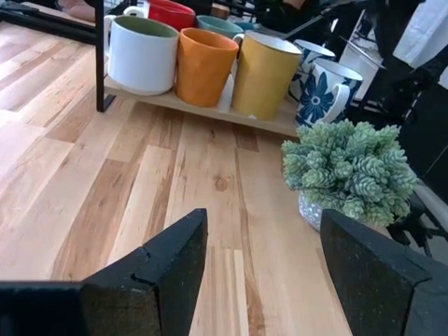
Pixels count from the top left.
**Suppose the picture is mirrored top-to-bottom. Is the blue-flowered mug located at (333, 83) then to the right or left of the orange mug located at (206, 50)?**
Right.

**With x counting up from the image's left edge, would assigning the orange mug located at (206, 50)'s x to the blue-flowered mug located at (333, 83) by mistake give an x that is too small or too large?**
Too small.

